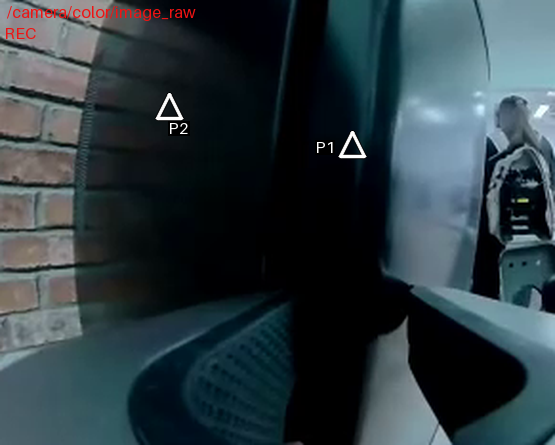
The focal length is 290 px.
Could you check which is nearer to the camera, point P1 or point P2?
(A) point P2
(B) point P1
(B)
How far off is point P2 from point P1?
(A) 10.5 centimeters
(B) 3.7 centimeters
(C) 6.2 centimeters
(A)
